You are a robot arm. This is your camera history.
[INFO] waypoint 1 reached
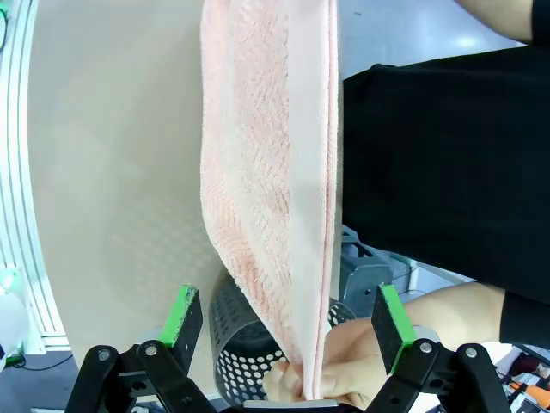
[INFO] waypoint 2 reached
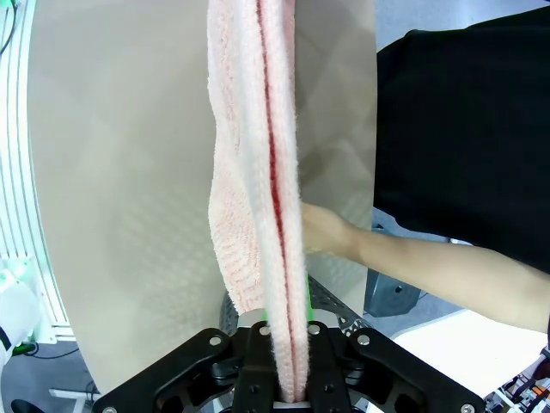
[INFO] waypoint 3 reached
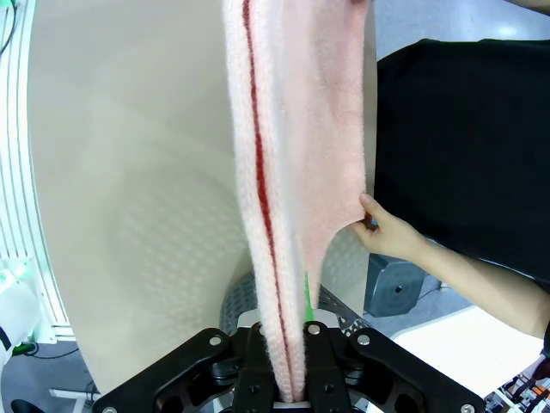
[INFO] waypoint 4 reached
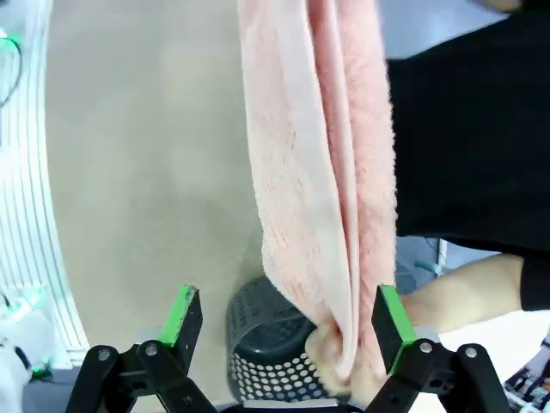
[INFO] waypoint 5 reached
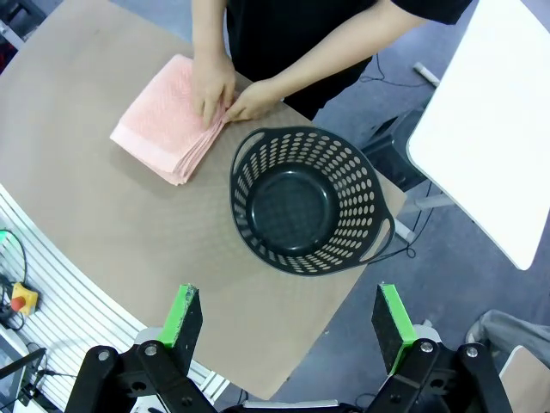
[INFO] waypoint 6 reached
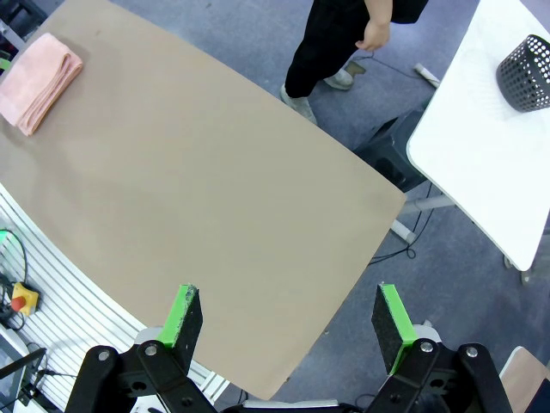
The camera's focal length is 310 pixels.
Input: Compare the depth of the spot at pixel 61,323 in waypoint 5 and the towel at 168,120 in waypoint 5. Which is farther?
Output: The spot at pixel 61,323 in waypoint 5.
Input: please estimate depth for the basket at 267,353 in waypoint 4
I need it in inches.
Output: Roughly 24.5 in.
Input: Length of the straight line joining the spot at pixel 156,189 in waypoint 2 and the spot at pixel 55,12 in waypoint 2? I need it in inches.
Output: Roughly 14.4 in.
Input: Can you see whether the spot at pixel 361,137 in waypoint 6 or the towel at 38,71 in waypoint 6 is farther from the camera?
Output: The spot at pixel 361,137 in waypoint 6.
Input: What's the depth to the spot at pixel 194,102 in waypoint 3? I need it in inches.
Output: Roughly 17.5 in.
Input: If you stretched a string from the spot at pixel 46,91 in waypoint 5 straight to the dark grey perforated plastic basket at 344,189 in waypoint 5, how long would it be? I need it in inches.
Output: Roughly 32.3 in.
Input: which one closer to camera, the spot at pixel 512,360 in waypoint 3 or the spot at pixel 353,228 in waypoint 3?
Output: The spot at pixel 353,228 in waypoint 3.
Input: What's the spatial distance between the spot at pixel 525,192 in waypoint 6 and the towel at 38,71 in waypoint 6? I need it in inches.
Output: Roughly 59.1 in.
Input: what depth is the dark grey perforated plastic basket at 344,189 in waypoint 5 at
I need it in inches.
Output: Roughly 24.3 in.
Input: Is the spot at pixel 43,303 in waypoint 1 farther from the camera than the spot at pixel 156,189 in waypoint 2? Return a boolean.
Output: True
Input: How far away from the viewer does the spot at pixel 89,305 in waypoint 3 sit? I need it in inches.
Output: Roughly 19.0 in.
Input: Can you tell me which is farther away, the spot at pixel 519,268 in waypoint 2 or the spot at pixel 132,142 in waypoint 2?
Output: The spot at pixel 132,142 in waypoint 2.
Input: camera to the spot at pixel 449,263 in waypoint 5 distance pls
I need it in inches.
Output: Roughly 67.0 in.
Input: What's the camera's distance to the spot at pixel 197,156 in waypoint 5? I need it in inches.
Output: Roughly 25.3 in.
